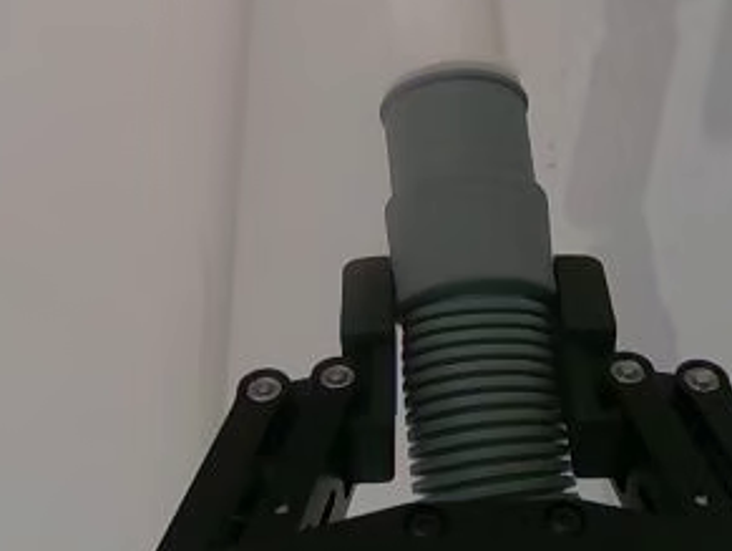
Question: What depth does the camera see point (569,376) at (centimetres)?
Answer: 13.6 cm

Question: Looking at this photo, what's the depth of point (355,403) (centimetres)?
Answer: 14.1 cm

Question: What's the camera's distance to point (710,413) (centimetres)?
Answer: 12.9 cm

